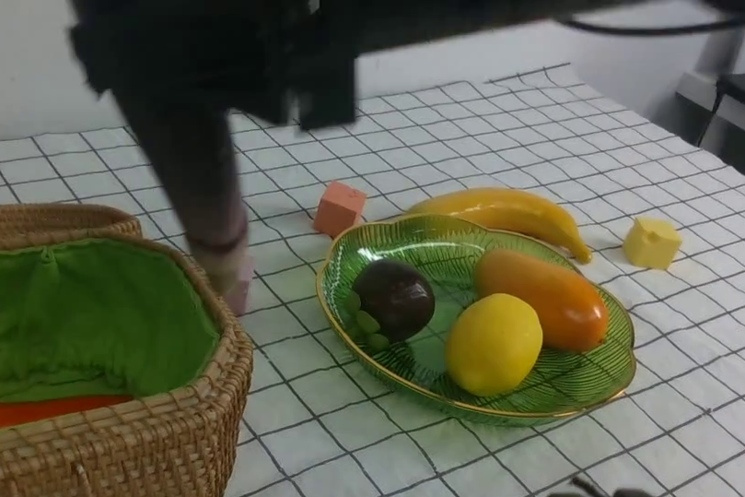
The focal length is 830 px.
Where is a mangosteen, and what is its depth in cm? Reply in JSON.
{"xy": [391, 298], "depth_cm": 61.4}
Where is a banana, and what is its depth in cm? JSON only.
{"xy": [514, 210], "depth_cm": 77.1}
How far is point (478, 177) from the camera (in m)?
0.94
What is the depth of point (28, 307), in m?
0.50
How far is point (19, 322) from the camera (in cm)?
50.4
